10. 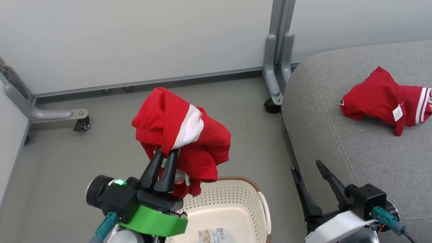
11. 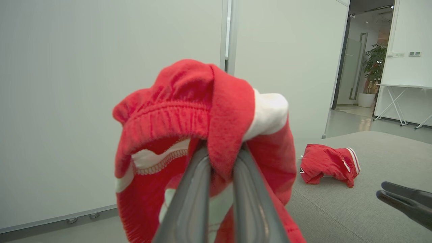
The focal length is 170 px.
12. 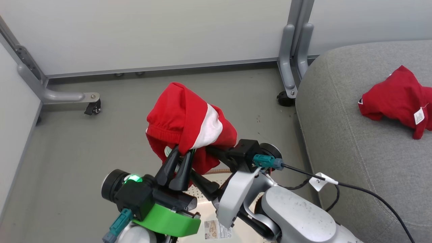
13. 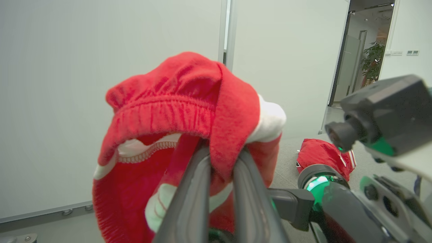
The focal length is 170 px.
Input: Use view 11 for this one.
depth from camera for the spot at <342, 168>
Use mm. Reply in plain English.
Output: Depth: 467 mm.
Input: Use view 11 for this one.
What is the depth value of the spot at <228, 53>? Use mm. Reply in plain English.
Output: About 833 mm from the camera.
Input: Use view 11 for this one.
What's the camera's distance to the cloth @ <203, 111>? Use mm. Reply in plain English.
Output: 81 mm.
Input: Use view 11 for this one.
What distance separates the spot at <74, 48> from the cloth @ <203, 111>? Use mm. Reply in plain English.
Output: They're about 698 mm apart.
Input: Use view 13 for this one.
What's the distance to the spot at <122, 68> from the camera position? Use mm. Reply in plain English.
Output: Around 617 mm.
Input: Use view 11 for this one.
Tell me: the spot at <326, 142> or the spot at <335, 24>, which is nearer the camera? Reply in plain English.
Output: The spot at <326, 142>, by the look of it.
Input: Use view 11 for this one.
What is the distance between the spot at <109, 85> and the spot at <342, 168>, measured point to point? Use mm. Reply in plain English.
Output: Looks like 825 mm.
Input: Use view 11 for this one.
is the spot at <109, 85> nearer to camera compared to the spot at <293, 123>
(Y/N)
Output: Y
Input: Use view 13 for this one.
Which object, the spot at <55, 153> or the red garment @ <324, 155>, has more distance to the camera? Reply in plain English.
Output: Looks like the spot at <55, 153>.
